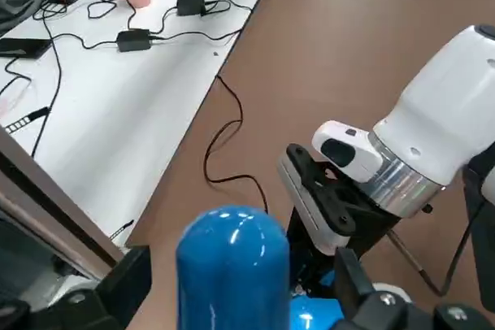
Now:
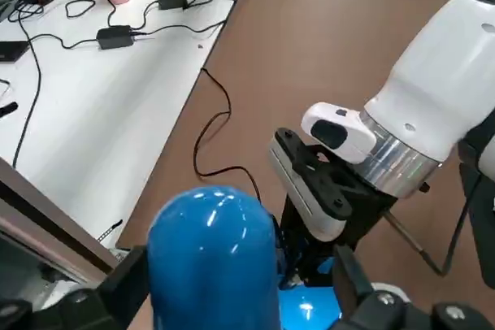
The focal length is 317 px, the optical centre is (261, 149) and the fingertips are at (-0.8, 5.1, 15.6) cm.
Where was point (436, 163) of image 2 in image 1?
[439, 187]
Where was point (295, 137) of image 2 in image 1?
[305, 153]
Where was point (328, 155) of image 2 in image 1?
[336, 172]
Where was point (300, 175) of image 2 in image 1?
[308, 191]
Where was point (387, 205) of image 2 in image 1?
[390, 223]
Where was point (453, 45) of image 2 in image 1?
[459, 77]
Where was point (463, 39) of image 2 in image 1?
[469, 73]
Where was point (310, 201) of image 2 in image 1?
[317, 217]
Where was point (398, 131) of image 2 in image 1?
[404, 154]
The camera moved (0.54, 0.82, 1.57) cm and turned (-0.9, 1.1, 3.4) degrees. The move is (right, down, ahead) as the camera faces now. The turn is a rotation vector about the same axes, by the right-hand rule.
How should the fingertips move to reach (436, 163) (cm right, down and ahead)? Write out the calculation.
In image 1: (439, 187)
Lens distortion: small
With the camera's turn undone = (439, 187) rotated by (0.9, -1.1, -3.4) degrees = (433, 171)
Parallax in y = 171 - 163 = 8 px, too small to triangulate
Depth by eye ≈ 27.2 cm
Right of the camera = (x - centre x) × depth / focal length = (436 - 261) × 27.2 / 317 = 15.0 cm
Down from the camera = (y - centre y) × depth / focal length = (163 - 149) × 27.2 / 317 = 1.2 cm
From the fingertips = (right, down, depth) - fingertips = (15.0, 1.2, 27.2) - (-0.8, 5.1, 15.6) = (15.8, -3.9, 11.6) cm
Between the fingers? no
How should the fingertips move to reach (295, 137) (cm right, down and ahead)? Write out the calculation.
In image 1: (305, 153)
Lens distortion: small
With the camera's turn undone = (305, 153) rotated by (0.9, -1.1, -3.4) degrees = (299, 146)
Parallax in y = 146 - 137 = 9 px, too small to triangulate
Depth by eye ≈ 30.8 cm
Right of the camera = (x - centre x) × depth / focal length = (295 - 261) × 30.8 / 317 = 3.3 cm
Down from the camera = (y - centre y) × depth / focal length = (137 - 149) × 30.8 / 317 = -1.2 cm
From the fingertips = (right, down, depth) - fingertips = (3.3, -1.2, 30.8) - (-0.8, 5.1, 15.6) = (4.1, -6.3, 15.2) cm
Between the fingers? no
